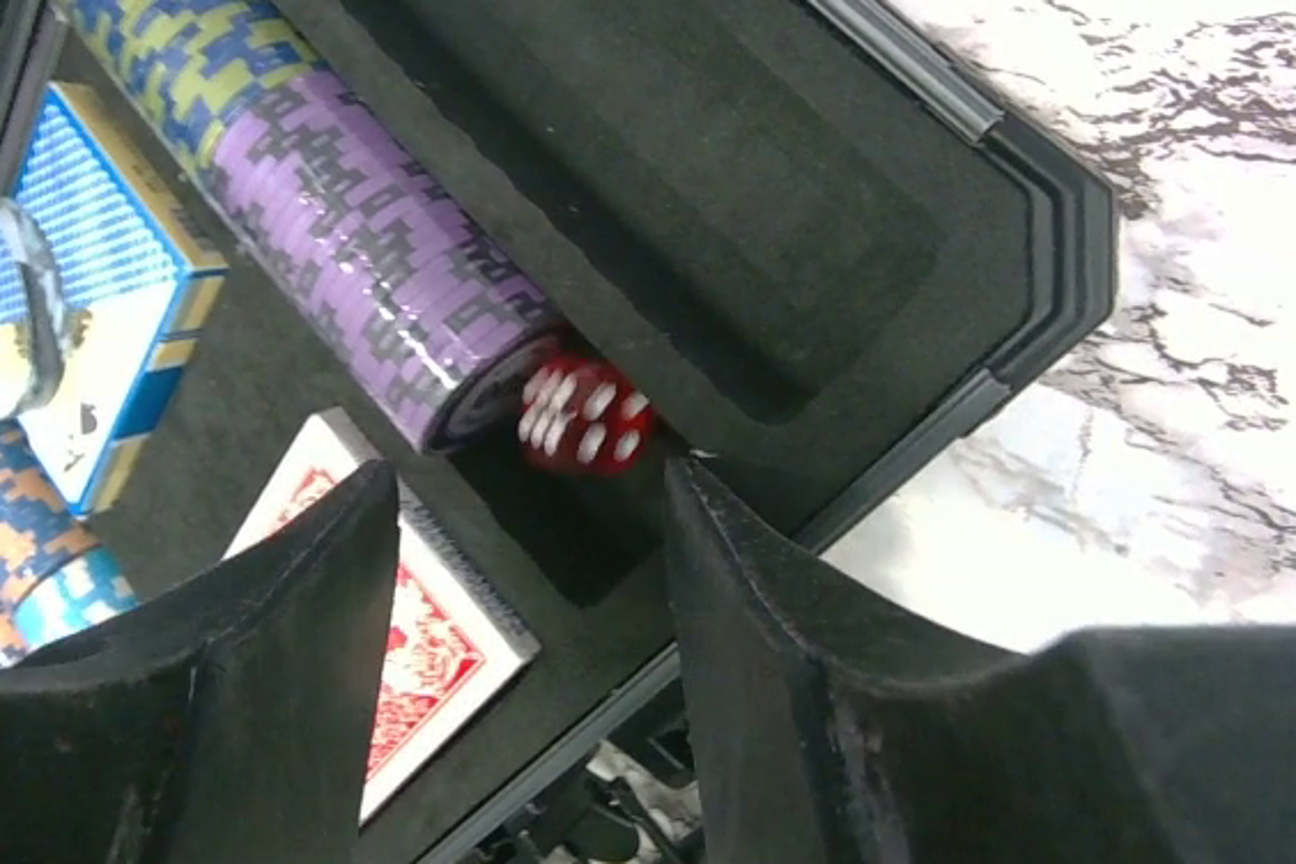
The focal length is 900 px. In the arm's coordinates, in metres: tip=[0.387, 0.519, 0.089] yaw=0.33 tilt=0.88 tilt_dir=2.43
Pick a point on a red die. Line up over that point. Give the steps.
Red die: pixel (584, 421)
Going straight down, the gripper lands at: (554, 473)
Offset right in the picture ≈ 0.004 m
Offset up in the picture ≈ 0.009 m
Picture right, in the arm's axes = (cos(yaw), sin(yaw)) = (cos(0.33), sin(0.33)) = (0.946, 0.324)
Picture up, in the arm's axes = (-sin(yaw), cos(yaw)) = (-0.324, 0.946)
Move = offset right × picture right + offset up × picture up = 0.004 × (0.946, 0.324) + 0.009 × (-0.324, 0.946) = (0.001, 0.010) m
Target = tip + move = (0.387, 0.519) + (0.001, 0.010) = (0.388, 0.529) m
Distance to move = √(0.001² + 0.010²) = 0.010 m
Already lined up (within 0.02 m)? 0.010 < 0.02, so yes
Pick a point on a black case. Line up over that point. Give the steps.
Black case: pixel (768, 198)
Going straight down, the gripper lands at: (554, 473)
Offset right in the picture ≈ 0.028 m
Offset up in the picture ≈ 0.047 m
Picture right, in the arm's axes = (cos(yaw), sin(yaw)) = (cos(0.33), sin(0.33)) = (0.946, 0.324)
Picture up, in the arm's axes = (-sin(yaw), cos(yaw)) = (-0.324, 0.946)
Move = offset right × picture right + offset up × picture up = 0.028 × (0.946, 0.324) + 0.047 × (-0.324, 0.946) = (0.011, 0.054) m
Target = tip + move = (0.387, 0.519) + (0.011, 0.054) = (0.398, 0.573) m
Distance to move = √(0.011² + 0.054²) = 0.055 m
Already lined up (within 0.02 m)? 0.055 ≥ 0.02, so no
